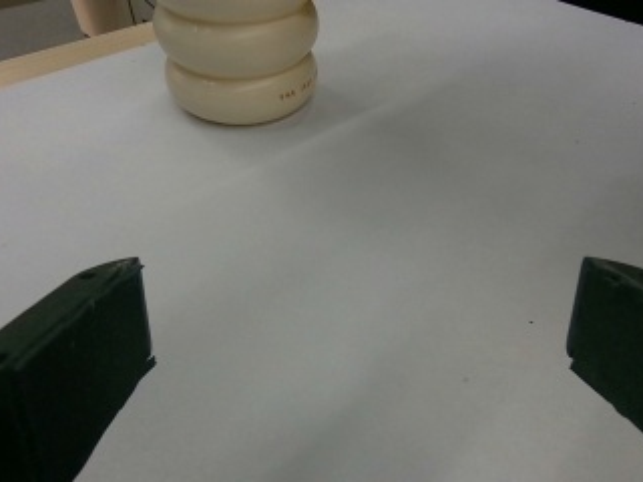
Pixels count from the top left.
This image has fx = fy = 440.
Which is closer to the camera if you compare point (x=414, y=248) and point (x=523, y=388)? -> Point (x=523, y=388) is nearer.
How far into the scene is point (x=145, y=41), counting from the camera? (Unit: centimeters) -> Approximately 41.9 centimetres.
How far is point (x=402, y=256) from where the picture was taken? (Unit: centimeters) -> The camera is 22.0 centimetres from point (x=402, y=256).
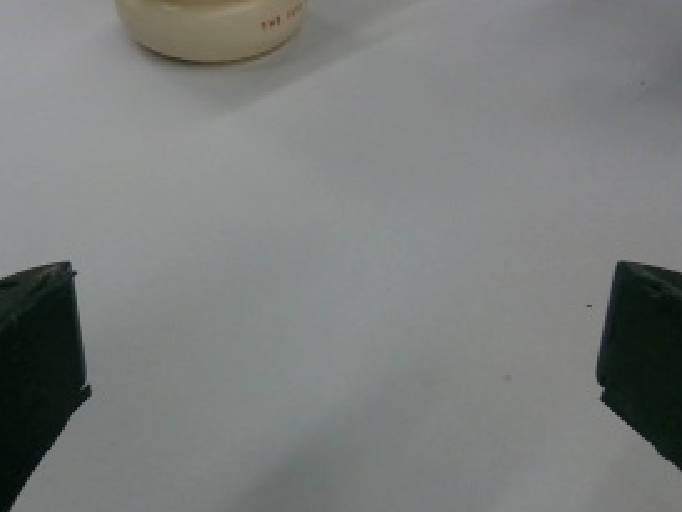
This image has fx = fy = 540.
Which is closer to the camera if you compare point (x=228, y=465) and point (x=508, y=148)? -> Point (x=228, y=465) is nearer.
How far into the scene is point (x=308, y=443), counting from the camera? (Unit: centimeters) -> Approximately 15.8 centimetres.
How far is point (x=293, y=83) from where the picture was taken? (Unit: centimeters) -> The camera is 27.3 centimetres from point (x=293, y=83).
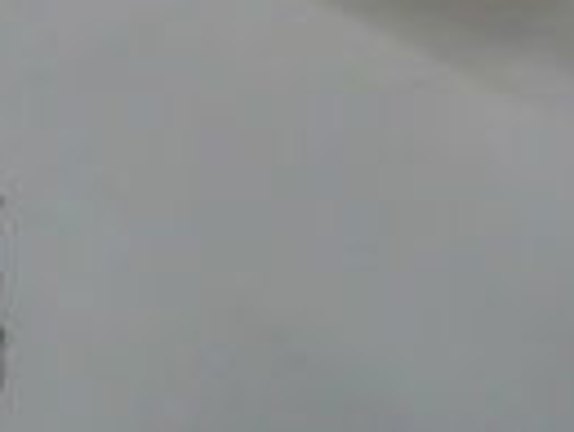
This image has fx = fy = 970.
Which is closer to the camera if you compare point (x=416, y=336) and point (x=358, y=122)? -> Point (x=416, y=336) is nearer.
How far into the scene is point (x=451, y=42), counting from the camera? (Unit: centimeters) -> Approximately 26.8 centimetres.
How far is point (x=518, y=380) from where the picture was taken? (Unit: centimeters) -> The camera is 19.0 centimetres from point (x=518, y=380).
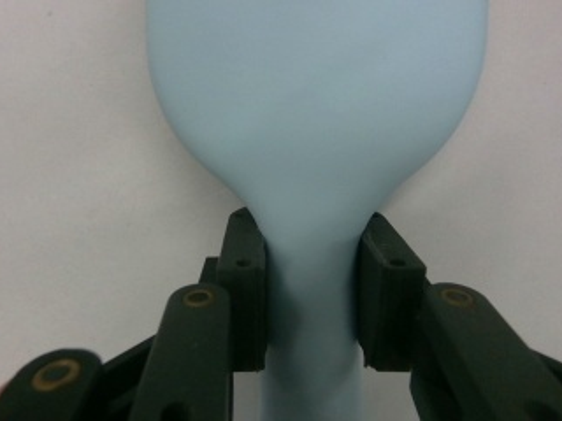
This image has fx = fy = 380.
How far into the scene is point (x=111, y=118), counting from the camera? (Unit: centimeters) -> Approximately 11.7 centimetres.
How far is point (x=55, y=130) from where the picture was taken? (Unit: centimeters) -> The camera is 11.6 centimetres from point (x=55, y=130).
